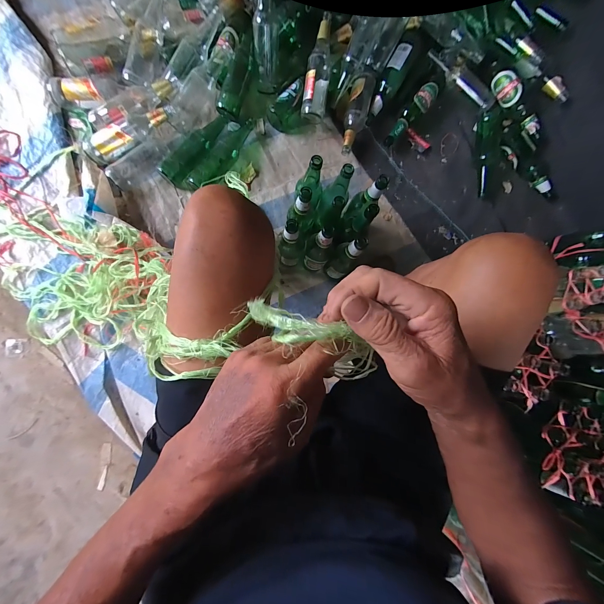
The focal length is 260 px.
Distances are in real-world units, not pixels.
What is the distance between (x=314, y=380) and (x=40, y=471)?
100.7cm

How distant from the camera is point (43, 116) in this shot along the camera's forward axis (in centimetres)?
77.9

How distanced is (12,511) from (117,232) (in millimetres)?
817

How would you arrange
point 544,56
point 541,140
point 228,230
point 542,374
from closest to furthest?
point 228,230
point 542,374
point 544,56
point 541,140

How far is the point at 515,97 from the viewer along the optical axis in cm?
88.0

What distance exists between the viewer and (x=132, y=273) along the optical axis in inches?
24.98

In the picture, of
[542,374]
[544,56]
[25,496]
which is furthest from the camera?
[544,56]

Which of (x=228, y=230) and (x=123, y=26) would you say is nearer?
(x=228, y=230)

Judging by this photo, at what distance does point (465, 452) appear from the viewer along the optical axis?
0.23m

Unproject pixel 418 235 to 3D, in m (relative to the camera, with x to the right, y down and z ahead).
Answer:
(0.396, -0.227, 0.896)

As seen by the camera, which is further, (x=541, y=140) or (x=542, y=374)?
(x=541, y=140)

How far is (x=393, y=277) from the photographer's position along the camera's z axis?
19.3 centimetres

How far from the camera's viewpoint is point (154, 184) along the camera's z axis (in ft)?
2.62

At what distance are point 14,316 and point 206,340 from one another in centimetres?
87.1

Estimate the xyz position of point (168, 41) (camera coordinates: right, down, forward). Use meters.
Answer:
(-0.421, -0.825, 0.836)

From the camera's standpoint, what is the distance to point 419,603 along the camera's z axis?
7.88 inches

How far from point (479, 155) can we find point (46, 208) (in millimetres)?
1395

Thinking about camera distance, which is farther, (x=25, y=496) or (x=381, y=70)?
(x=381, y=70)

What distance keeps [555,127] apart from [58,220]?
1.56m

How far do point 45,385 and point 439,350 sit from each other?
1.01 meters

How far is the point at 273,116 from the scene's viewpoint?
2.769 ft

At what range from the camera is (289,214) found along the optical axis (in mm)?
660

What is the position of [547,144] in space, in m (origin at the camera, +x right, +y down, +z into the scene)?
(0.850, -0.547, 0.915)
